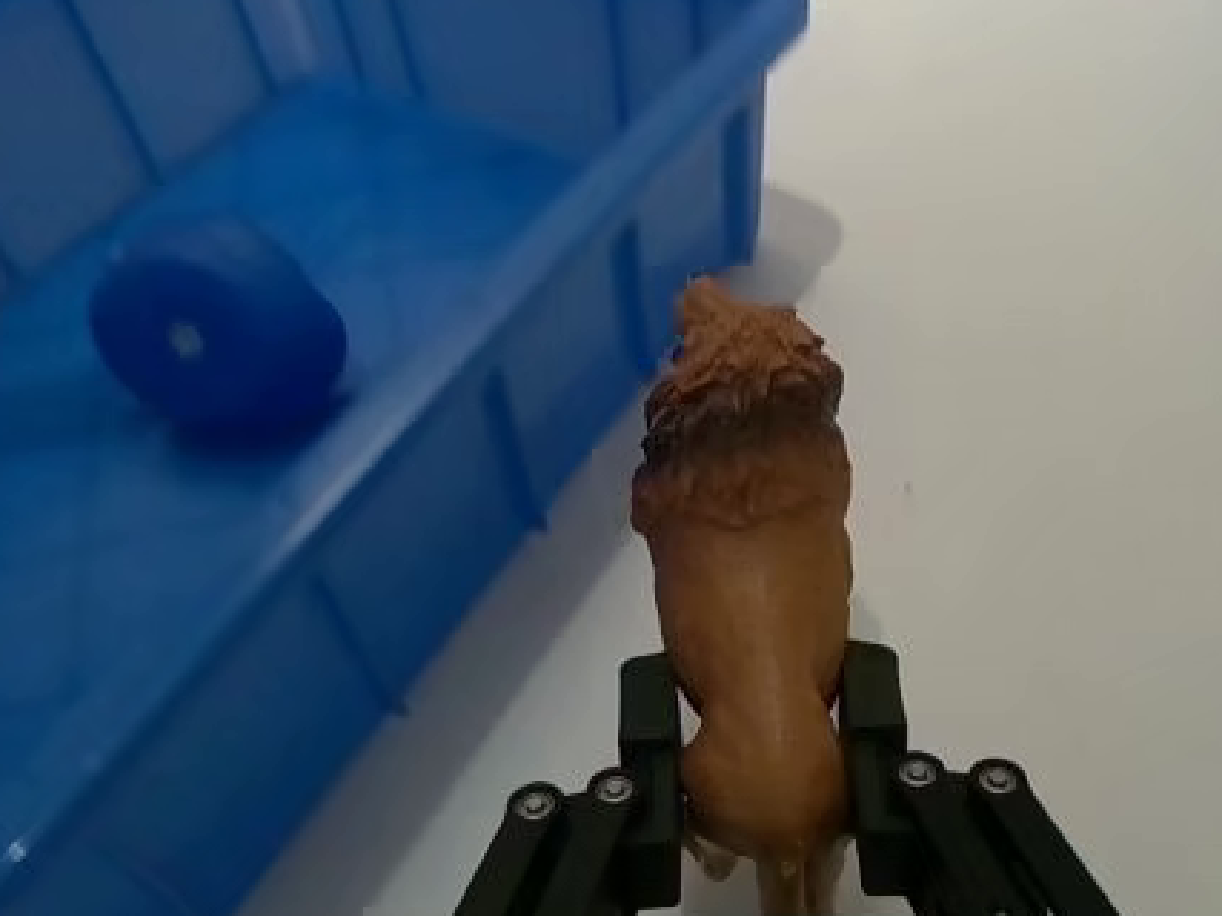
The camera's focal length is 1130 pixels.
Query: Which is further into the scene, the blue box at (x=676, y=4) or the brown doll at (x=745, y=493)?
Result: blue box
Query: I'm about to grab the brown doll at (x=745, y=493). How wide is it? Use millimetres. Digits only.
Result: 28
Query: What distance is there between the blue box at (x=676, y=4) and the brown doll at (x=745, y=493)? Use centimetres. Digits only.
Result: 15.0
